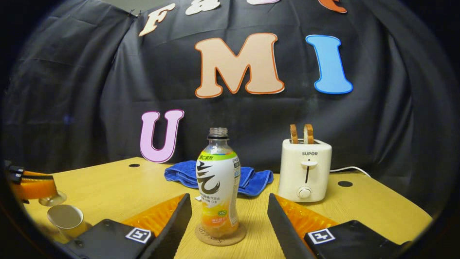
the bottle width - 2.2 inches
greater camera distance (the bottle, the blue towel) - the blue towel
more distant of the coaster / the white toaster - the white toaster
